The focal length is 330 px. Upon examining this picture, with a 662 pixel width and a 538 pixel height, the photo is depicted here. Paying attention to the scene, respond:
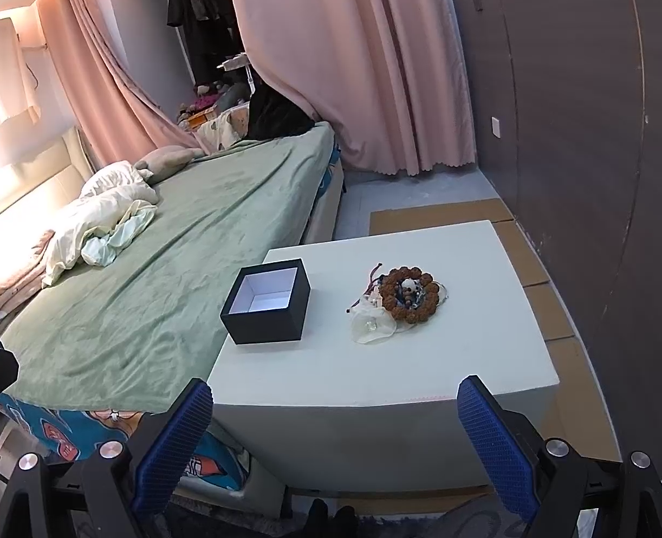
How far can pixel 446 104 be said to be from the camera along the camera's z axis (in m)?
1.590

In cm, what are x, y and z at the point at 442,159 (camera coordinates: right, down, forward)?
(65.8, -65.9, 182.2)

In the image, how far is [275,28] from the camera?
1.412m

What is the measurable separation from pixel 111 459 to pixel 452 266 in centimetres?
50.7

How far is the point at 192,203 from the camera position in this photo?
1171 millimetres

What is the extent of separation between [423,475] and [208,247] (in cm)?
68.7

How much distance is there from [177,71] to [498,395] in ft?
10.058

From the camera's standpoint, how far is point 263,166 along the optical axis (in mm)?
1280

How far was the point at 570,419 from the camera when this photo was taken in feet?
1.961

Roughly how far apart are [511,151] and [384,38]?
0.867 metres

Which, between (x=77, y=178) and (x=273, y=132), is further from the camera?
(x=77, y=178)

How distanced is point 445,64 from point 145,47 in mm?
2147

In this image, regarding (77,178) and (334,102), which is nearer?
(334,102)

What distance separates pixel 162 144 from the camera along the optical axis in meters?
1.953

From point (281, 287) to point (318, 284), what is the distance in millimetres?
61

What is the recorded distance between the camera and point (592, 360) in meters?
0.684

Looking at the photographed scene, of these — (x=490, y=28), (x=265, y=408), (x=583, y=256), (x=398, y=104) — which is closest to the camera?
(x=265, y=408)

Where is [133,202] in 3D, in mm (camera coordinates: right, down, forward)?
(-807, -284, 1175)

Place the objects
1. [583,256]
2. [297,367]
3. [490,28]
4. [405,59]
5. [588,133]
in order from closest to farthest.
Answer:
[297,367], [588,133], [583,256], [490,28], [405,59]

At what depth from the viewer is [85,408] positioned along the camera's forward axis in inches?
16.85

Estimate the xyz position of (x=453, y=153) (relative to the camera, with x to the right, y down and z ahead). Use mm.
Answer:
(707, -685, 1770)

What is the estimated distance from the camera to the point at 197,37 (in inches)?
70.26

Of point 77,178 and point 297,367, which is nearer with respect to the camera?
point 297,367
